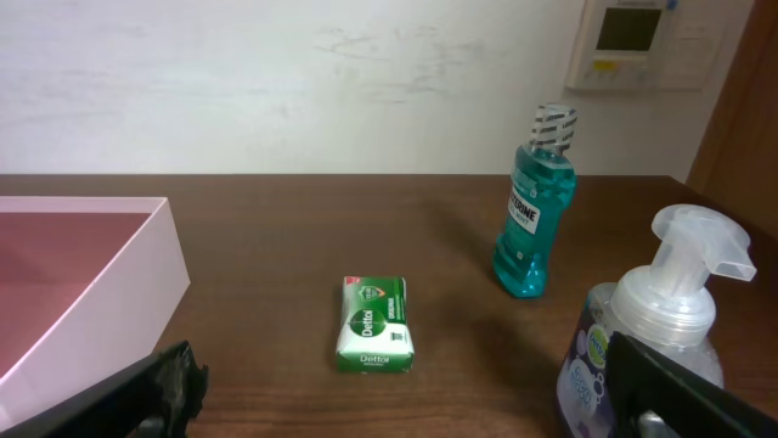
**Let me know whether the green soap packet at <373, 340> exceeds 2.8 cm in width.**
Yes.

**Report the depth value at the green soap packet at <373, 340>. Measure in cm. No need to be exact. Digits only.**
29

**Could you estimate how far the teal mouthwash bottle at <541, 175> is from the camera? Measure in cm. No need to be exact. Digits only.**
33

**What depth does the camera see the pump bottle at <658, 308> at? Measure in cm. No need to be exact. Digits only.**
19

